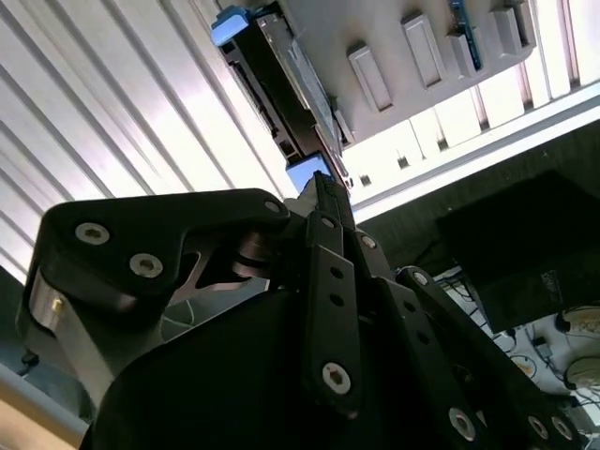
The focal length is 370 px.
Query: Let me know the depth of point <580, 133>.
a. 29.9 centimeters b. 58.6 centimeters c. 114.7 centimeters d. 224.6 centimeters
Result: c
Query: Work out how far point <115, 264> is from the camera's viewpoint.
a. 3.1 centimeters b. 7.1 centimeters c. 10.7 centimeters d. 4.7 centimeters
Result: b
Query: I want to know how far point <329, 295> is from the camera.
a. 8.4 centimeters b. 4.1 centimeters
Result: a
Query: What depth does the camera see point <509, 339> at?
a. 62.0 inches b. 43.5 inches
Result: a
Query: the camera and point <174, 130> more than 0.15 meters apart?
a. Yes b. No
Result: a
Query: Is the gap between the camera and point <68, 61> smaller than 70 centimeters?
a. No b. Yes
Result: b
